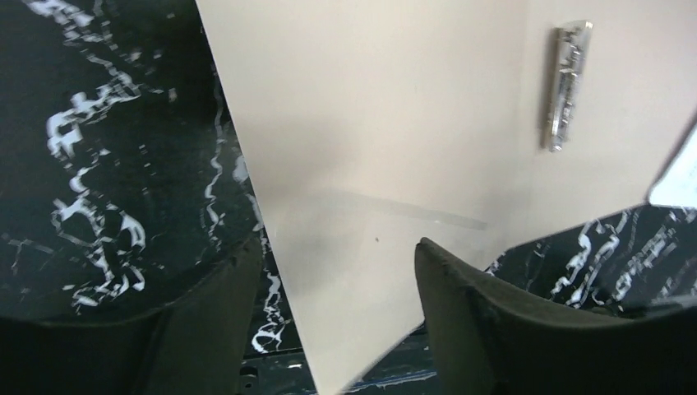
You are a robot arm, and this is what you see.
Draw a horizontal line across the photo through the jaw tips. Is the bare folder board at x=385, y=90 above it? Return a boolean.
True.
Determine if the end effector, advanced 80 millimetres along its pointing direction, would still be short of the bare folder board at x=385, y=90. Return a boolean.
true
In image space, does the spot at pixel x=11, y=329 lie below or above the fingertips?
The spot at pixel x=11, y=329 appears below the fingertips in the shot.
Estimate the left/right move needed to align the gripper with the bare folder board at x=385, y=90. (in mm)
My estimate is 33 millimetres to the right.
